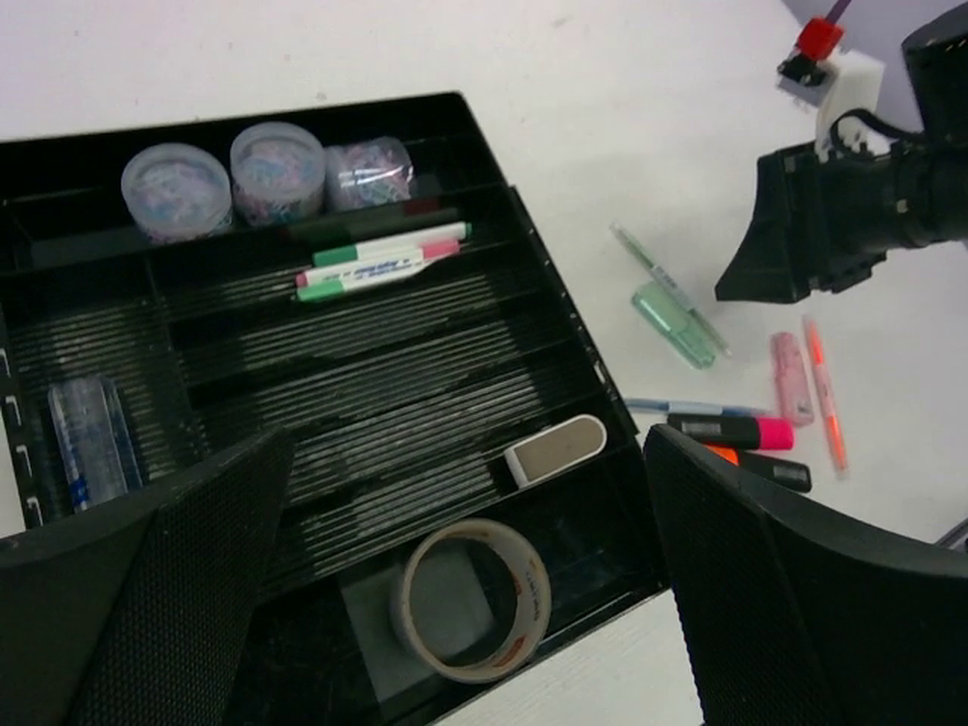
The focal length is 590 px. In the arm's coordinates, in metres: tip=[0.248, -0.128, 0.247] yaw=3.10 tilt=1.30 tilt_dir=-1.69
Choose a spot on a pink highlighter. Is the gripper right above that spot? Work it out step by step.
Pink highlighter: at (740, 434)
Going straight down, the gripper lands at: (367, 572)
Error right in the picture ≈ 0.273 m
Error up in the picture ≈ 0.107 m
Picture right, in the arm's axes = (cos(yaw), sin(yaw)) = (cos(3.10), sin(3.10)) = (-0.999, 0.042)
Picture up, in the arm's axes = (-sin(yaw), cos(yaw)) = (-0.042, -0.999)
Move = error right * picture right + error up * picture up = 0.273 * (-0.999, 0.042) + 0.107 * (-0.042, -0.999) = (-0.277, -0.095) m
Goal = tip + move = (0.248, -0.128) + (-0.277, -0.095) = (-0.029, -0.223) m
Distance to move = sqrt((-0.277)^2 + (-0.095)^2) = 0.293 m
Lined up (within 0.02 m)? 0.293 >= 0.02, so no
